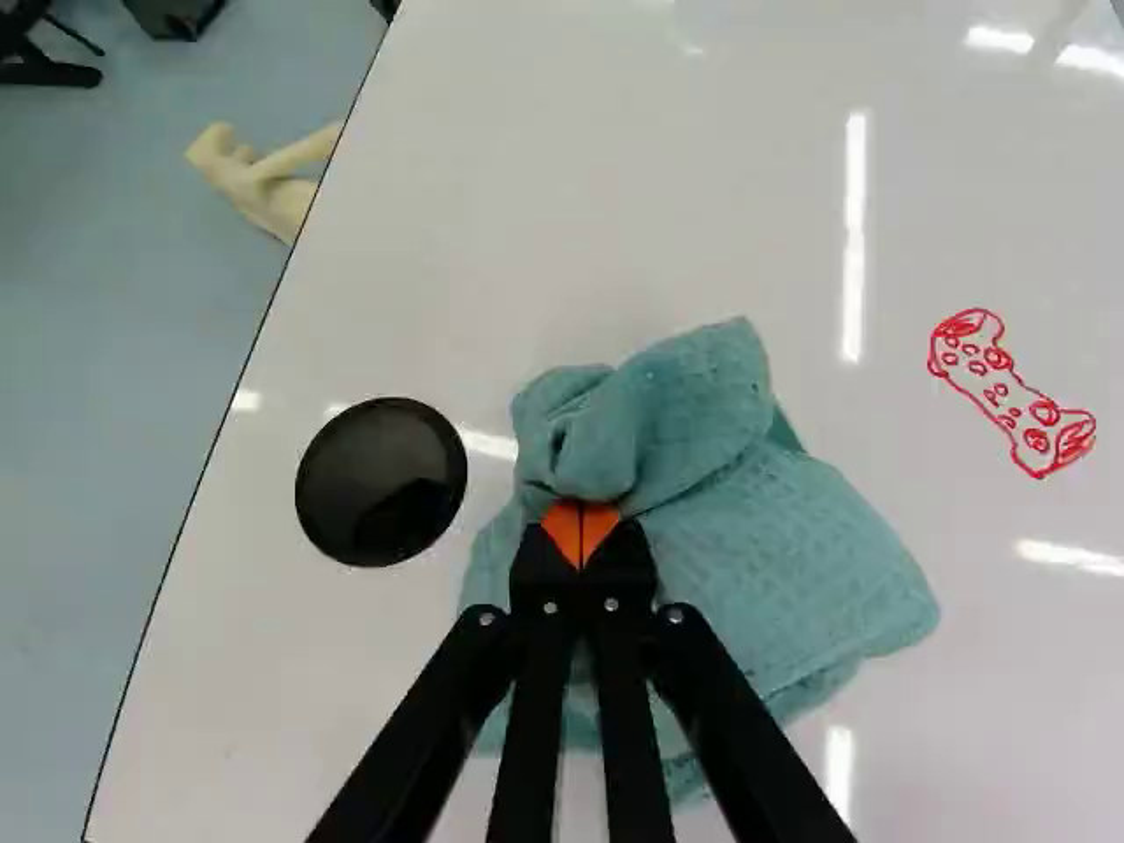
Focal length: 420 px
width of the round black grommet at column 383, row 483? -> around 90 mm
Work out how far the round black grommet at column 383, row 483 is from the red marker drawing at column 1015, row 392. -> around 348 mm
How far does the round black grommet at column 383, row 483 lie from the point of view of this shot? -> around 218 mm
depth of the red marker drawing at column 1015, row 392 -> around 226 mm
